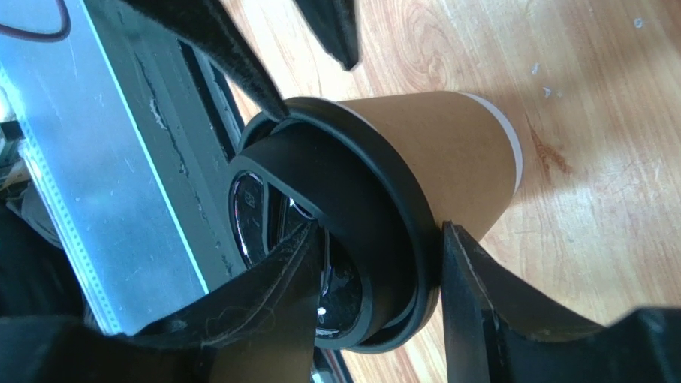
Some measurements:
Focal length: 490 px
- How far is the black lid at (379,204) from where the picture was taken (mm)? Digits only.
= 134
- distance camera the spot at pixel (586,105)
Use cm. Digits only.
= 18
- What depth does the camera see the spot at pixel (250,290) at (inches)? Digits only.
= 4
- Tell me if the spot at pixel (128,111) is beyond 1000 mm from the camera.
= no
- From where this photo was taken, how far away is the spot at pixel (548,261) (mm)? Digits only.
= 212
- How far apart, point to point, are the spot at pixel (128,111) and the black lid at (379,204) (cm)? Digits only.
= 40
